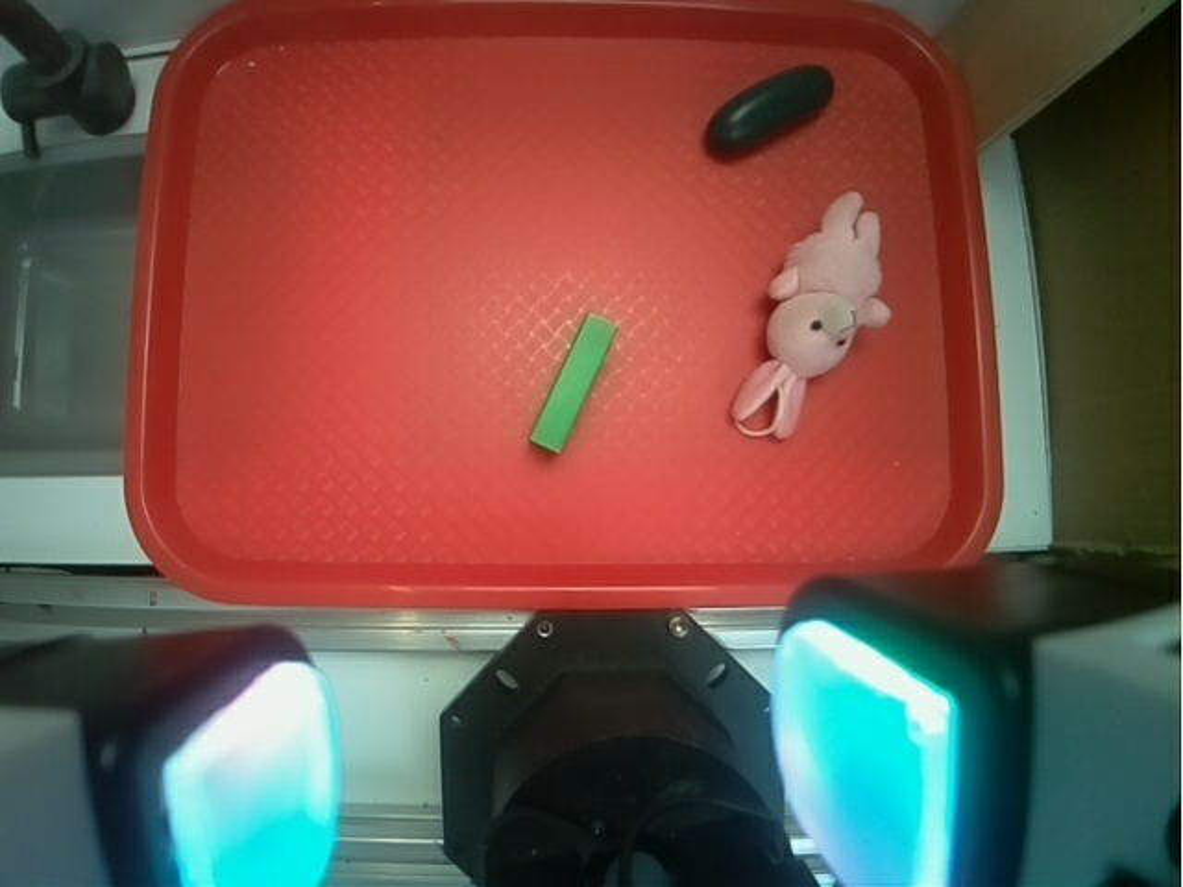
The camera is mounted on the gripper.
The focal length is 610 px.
To grasp the plastic pickle, the gripper must open about 2.8 centimetres.
The pink plush toy sits 27.8 centimetres from the camera.
The rectangular bright green block has a depth from the camera of 28.1 centimetres.
